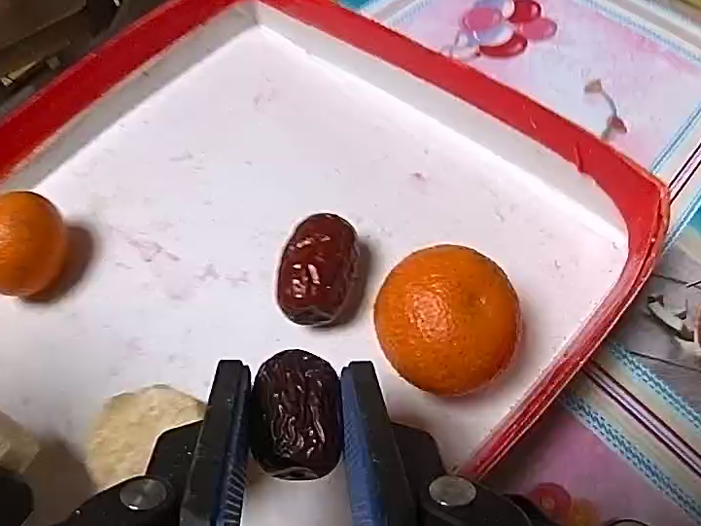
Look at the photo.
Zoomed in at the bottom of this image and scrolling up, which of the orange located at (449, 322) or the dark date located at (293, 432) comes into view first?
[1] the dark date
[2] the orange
1
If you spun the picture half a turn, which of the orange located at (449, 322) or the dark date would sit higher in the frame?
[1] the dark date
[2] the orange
1
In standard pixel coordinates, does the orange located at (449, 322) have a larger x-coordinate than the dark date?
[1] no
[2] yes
2
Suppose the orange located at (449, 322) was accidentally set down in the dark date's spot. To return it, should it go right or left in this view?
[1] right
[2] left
1
